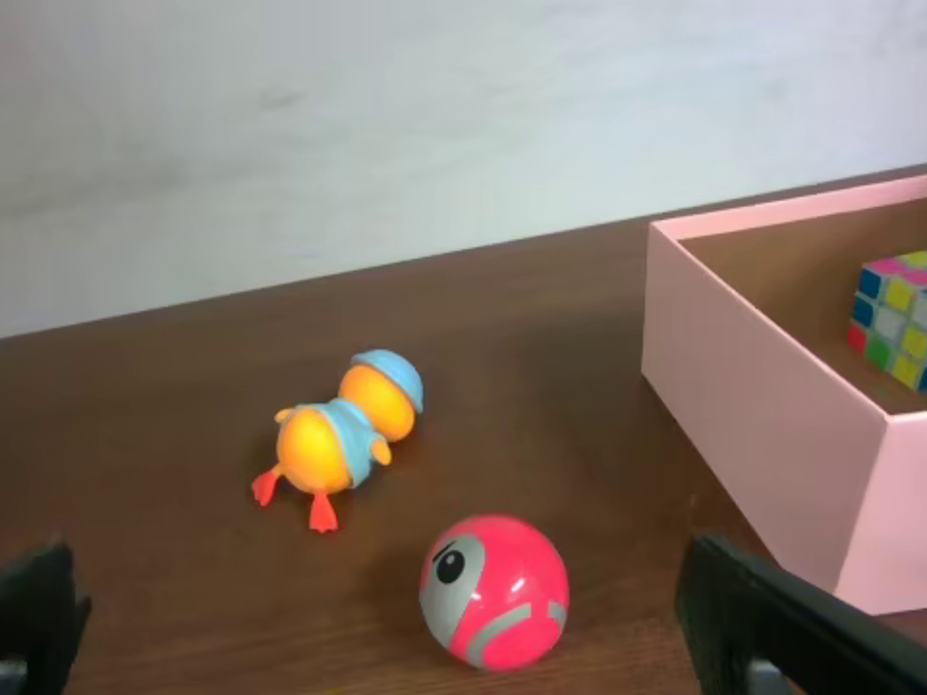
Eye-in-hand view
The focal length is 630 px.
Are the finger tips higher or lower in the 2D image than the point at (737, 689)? higher
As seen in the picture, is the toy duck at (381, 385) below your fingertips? no
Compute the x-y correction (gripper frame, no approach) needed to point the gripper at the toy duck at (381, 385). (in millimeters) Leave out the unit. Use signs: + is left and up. (3, -111)
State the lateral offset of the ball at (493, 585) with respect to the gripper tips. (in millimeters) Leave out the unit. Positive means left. -39
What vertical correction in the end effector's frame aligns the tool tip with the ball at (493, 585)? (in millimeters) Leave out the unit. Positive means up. -103
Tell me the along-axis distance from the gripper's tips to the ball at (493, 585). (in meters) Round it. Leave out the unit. 0.09
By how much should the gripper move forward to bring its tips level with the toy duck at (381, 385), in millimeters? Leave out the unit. 254
